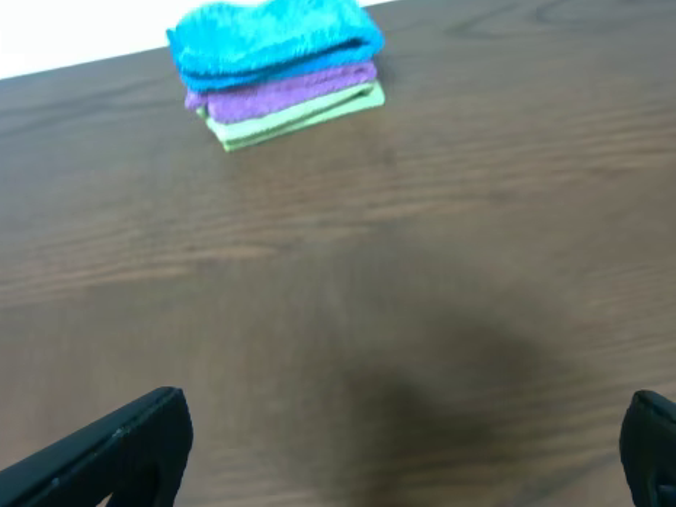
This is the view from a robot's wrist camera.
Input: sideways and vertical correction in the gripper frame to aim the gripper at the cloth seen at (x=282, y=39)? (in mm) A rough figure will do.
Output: Move the gripper 92 mm left and 55 mm up.
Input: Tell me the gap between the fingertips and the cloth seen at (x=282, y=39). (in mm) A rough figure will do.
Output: I'd put it at 344 mm.
